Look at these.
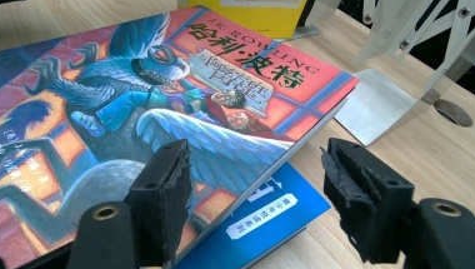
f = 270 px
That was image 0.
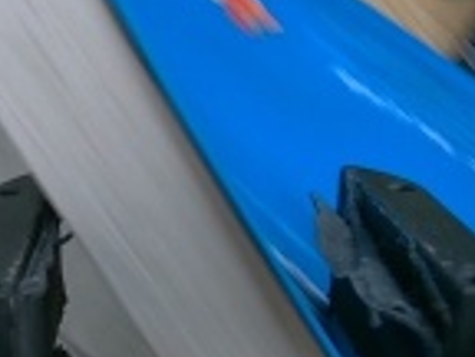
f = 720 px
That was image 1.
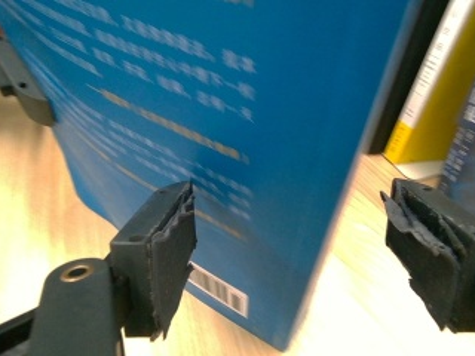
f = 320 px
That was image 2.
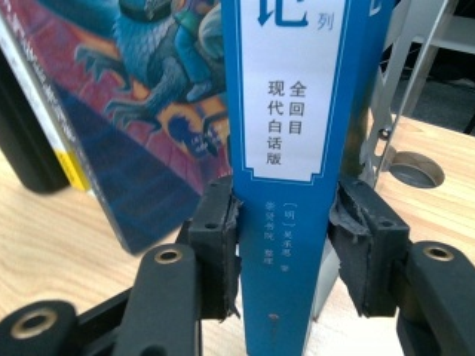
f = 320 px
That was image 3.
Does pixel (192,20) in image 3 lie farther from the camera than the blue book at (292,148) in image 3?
yes

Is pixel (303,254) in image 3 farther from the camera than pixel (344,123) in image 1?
no

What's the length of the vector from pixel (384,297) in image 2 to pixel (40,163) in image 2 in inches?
about 10.3 inches

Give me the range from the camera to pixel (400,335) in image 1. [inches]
about 3.2 inches

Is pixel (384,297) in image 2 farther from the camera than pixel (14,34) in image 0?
no

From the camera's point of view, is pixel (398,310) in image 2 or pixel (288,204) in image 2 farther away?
pixel (398,310) in image 2

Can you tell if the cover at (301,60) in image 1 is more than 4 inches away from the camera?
yes

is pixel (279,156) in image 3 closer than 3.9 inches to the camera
yes

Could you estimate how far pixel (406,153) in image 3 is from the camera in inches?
about 11.5 inches

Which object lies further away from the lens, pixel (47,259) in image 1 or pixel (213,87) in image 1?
pixel (213,87) in image 1

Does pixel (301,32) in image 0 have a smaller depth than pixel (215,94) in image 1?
no

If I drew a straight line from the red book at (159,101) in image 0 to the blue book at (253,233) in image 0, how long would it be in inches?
about 3.7 inches

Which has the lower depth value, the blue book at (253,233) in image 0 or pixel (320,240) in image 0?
the blue book at (253,233) in image 0

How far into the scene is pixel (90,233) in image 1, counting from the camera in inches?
about 3.4 inches

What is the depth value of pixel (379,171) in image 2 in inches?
about 10.6 inches

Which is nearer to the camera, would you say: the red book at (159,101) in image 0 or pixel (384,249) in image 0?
pixel (384,249) in image 0

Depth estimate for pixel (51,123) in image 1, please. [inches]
about 3.4 inches

